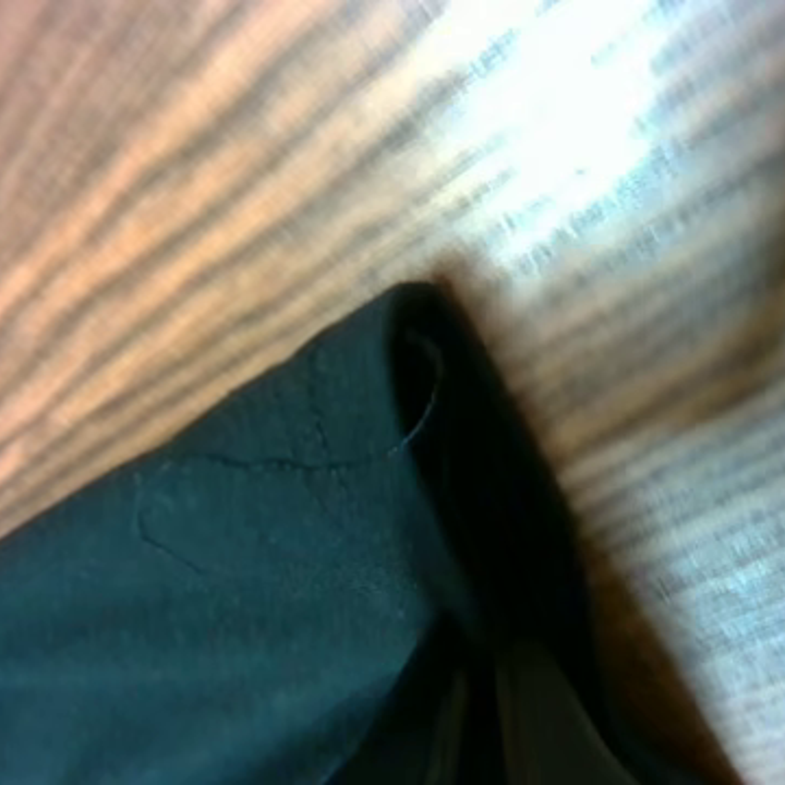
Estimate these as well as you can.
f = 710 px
Give the horizontal offset in the image from the fingertips to the black fabric located at column 173, row 642. Use m. A rough figure will do. 0.07 m left.
How far in the gripper's pointing direction does the black fabric located at column 173, row 642 lie beyond the fingertips in m? A rough figure will do. 0.05 m.
